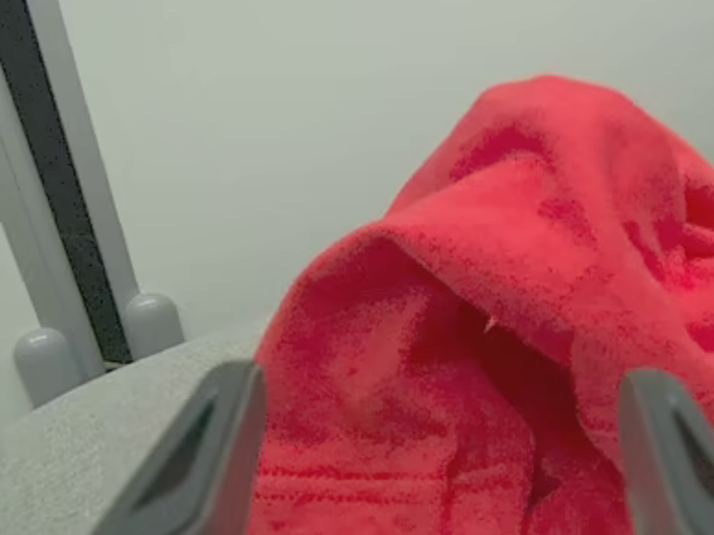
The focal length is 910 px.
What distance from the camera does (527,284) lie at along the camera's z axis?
0.150m

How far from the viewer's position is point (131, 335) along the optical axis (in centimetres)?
71.0

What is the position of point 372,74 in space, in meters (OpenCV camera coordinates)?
(0.013, -0.148, 0.706)

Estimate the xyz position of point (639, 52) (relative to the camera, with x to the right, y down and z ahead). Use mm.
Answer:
(255, -195, 806)

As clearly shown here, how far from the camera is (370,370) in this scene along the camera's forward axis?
6.97 inches

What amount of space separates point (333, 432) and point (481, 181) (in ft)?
0.200

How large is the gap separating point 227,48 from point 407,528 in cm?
52.6

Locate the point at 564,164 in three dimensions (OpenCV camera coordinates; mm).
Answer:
(38, -19, 163)

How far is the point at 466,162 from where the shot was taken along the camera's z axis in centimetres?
18.3

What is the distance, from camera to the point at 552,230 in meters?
0.157

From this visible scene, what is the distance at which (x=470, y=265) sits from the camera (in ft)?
0.506

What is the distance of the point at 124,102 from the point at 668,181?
20.39 inches

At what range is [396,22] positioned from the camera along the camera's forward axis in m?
0.694

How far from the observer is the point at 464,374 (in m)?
0.179

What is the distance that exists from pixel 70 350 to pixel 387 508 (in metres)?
0.560

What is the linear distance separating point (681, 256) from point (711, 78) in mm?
755

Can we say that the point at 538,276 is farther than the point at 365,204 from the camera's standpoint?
No

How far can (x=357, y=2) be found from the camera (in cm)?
67.5
